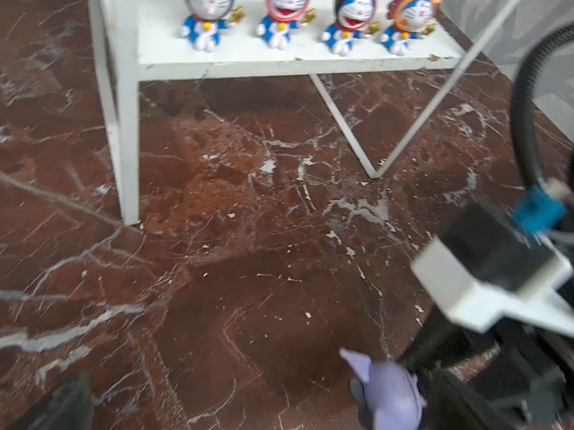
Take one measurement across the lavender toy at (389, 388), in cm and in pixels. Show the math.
True size ≈ 3.4 cm
Endpoints: (364, 398), (417, 378)
Size in pixels = √((417 - 364)² + (398 - 378)²) = 57 px
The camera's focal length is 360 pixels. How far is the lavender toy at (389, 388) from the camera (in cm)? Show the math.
Depth = focal length · true size / size in pixels = 360 · 3.4 / 57 = 21.5 cm
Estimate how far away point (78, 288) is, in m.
0.286
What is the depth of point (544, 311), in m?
0.153
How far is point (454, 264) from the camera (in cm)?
15.0
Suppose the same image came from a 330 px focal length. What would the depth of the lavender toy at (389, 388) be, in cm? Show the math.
Depth = focal length · true size / size in pixels = 330 · 3.4 / 57 = 19.7 cm
